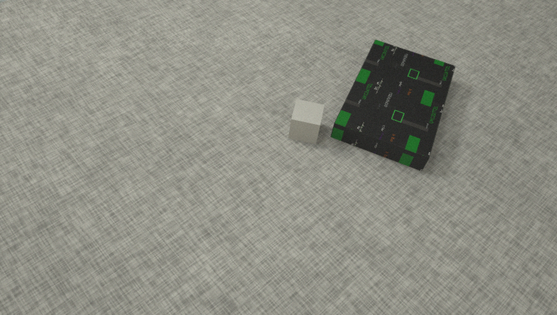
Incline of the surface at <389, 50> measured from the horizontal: 0 degrees
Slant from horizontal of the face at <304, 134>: 90 degrees
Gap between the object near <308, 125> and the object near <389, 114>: 11 mm
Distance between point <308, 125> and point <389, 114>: 74 mm
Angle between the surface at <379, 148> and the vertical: 0 degrees
